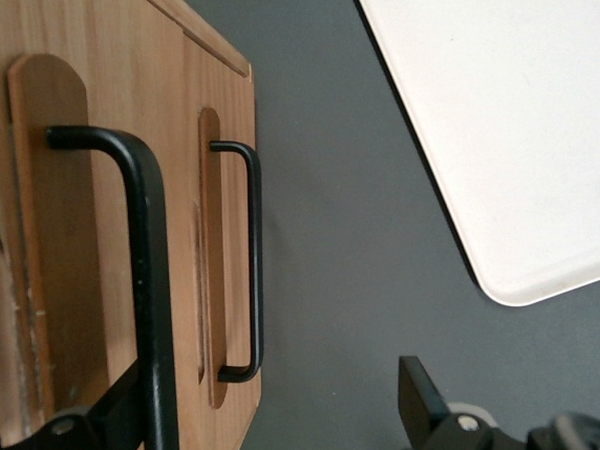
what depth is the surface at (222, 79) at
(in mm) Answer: 289 millimetres.
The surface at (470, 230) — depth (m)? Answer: 0.374 metres.
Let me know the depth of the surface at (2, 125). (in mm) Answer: 112 millimetres.
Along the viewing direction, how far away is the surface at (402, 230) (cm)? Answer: 38.5 centimetres.
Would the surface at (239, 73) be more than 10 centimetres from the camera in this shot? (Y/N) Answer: Y.
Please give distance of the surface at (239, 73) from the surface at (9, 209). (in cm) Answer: 26.2 centimetres.
